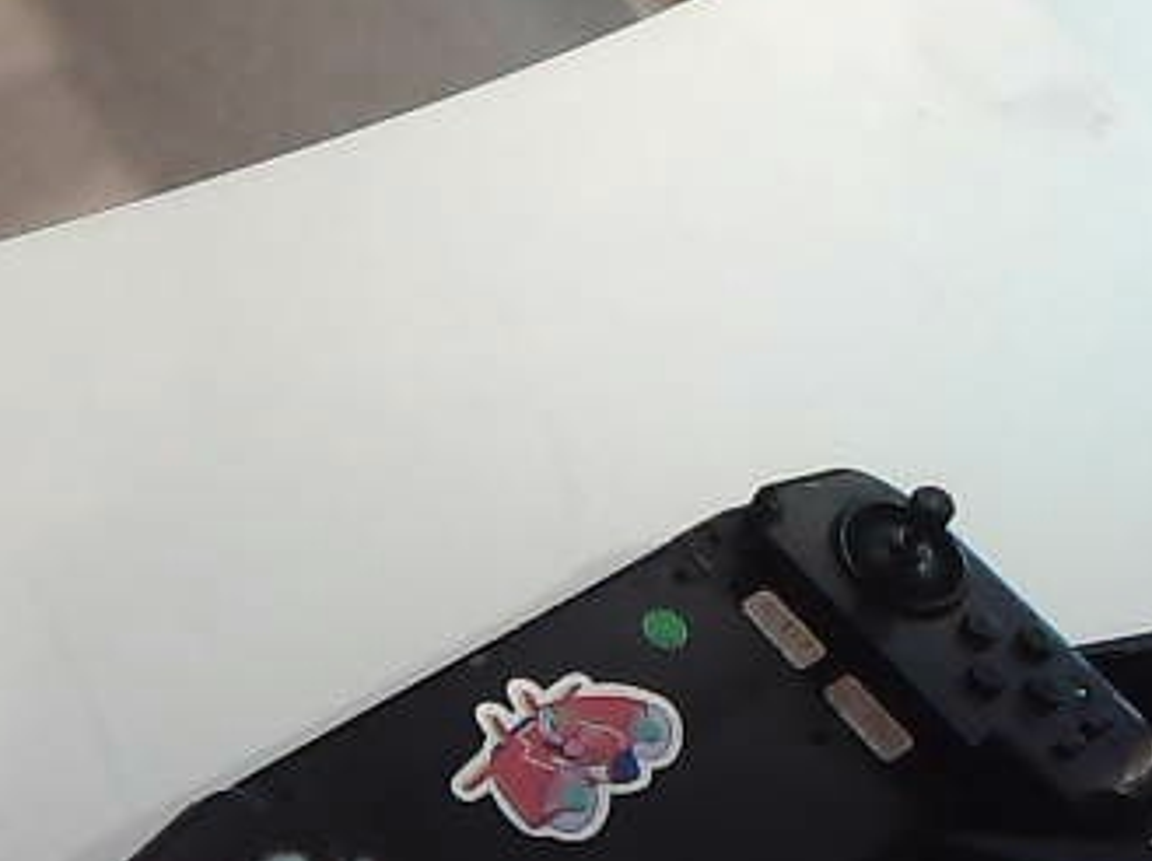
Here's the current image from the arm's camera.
### Is the red sticker narrow enough for the fingers, given they open to 7.9 centimetres? Answer yes or no.
Yes.

### What camera-frame translation would place the red sticker @ (576, 743) exactly where the remote control @ (639, 820) is (left/right, up/down, forward/back)?
Right by 1.2 centimetres, down by 1.3 centimetres, back by 0.8 centimetres.

